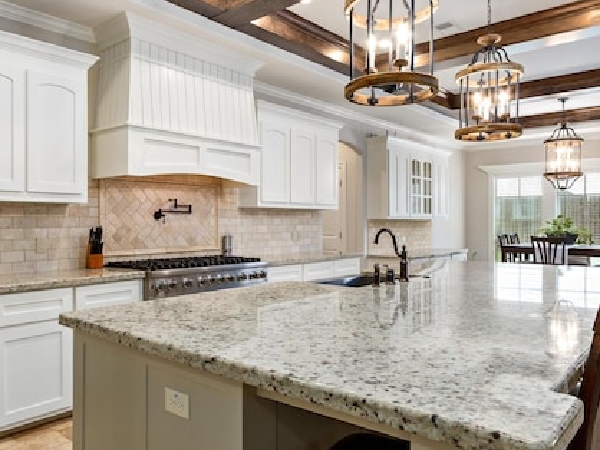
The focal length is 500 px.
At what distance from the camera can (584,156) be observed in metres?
8.25

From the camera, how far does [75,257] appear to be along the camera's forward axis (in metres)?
3.68

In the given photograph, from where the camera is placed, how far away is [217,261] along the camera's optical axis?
4.10 metres

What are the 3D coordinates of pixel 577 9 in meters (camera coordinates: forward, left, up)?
(3.78, -2.08, 1.62)

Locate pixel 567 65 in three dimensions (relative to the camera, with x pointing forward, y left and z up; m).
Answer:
(5.41, -2.88, 1.72)

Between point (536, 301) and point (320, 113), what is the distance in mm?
4188

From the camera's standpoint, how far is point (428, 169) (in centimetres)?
749

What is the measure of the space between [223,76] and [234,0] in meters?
0.84

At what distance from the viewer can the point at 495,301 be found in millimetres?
2221

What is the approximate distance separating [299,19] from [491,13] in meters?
1.52

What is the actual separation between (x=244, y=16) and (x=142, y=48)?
30.1 inches

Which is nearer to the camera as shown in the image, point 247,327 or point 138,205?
point 247,327

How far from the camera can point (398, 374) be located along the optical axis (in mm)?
1136

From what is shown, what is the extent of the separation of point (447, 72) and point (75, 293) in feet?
14.2

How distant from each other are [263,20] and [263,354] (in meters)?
3.16

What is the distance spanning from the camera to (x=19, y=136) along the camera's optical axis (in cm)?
310

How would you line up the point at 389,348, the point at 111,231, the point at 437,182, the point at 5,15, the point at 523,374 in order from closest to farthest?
the point at 523,374 < the point at 389,348 < the point at 5,15 < the point at 111,231 < the point at 437,182

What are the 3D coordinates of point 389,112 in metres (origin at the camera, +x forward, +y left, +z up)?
(6.46, -1.15, 1.45)

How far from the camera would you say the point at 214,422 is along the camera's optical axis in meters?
1.34

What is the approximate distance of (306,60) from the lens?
4508 millimetres

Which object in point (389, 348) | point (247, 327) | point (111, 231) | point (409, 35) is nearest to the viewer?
point (389, 348)

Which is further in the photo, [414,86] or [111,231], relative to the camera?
[111,231]
